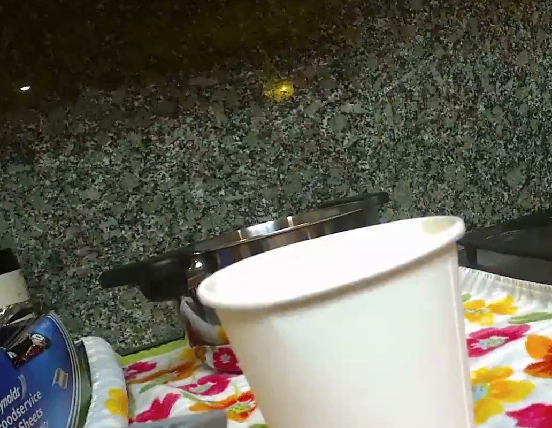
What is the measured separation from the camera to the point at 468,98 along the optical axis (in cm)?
68.1

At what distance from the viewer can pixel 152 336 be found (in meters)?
0.624

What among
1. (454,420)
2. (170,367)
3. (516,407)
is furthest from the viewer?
(170,367)

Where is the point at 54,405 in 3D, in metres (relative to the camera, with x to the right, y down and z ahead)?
(-0.140, 0.116, 0.324)

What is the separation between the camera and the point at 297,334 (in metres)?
0.130

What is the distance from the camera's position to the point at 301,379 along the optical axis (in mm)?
134

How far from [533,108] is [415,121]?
0.611 feet

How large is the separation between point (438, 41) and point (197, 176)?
356 mm

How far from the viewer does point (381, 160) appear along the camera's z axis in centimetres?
66.3

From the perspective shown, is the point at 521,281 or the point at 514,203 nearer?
the point at 521,281

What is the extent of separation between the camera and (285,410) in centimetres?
14.1

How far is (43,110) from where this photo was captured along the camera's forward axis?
2.012ft

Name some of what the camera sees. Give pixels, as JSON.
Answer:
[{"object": "white water cup", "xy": [360, 398]}]

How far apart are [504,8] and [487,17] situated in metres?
0.032

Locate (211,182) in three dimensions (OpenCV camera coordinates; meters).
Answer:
(-0.077, -0.038, 0.635)

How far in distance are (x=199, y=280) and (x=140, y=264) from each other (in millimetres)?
43

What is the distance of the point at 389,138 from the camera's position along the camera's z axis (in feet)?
2.183

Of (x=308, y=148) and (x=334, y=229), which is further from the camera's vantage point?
(x=308, y=148)
